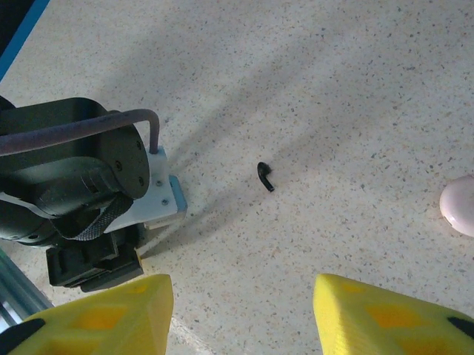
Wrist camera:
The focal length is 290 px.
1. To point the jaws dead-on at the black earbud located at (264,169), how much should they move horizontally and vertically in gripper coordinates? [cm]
Move 2.4cm to the right and 5.1cm down.
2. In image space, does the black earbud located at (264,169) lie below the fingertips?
No.
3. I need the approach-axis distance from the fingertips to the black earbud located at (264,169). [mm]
Approx. 207mm.
